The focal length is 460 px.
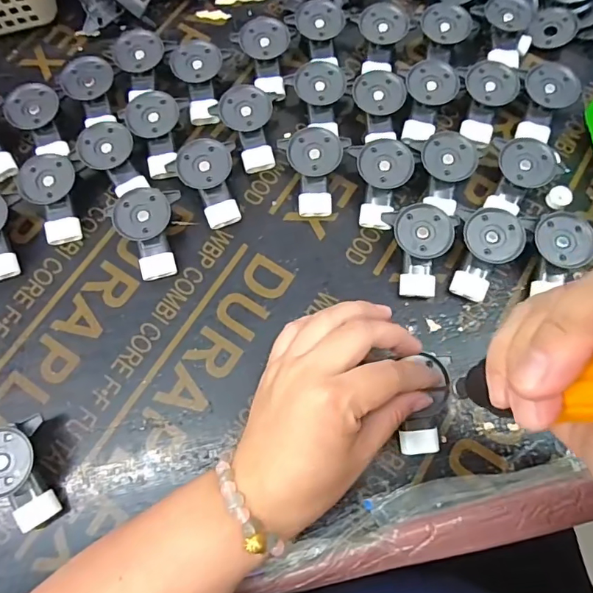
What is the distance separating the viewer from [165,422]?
0.33 meters

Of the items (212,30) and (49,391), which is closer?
(49,391)

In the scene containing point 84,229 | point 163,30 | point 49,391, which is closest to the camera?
point 49,391

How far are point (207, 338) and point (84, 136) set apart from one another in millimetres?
191

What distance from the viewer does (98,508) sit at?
1.014ft

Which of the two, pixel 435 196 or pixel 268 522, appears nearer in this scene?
pixel 268 522

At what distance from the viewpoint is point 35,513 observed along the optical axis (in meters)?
0.30

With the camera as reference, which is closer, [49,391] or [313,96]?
[49,391]

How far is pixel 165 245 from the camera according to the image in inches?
13.97

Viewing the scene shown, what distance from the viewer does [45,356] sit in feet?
1.12

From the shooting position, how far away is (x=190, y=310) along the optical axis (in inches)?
13.91

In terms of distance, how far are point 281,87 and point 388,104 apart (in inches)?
3.69

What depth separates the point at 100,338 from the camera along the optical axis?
1.133 ft

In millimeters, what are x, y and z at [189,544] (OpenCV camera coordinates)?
(-57, 132, 245)

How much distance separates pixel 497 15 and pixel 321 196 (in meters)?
0.23

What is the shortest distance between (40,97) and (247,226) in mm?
204

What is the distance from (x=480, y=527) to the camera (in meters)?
0.30

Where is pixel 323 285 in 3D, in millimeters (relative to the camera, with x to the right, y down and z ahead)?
(21, -9, 360)

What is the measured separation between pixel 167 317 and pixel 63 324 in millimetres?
79

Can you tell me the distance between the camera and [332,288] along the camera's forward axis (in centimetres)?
35.9

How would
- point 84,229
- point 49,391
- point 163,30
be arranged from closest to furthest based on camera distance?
point 49,391 → point 84,229 → point 163,30

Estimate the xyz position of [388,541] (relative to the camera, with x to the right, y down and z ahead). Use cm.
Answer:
(5.9, 15.7, 29.5)

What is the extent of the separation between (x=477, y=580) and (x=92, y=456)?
31.0 cm
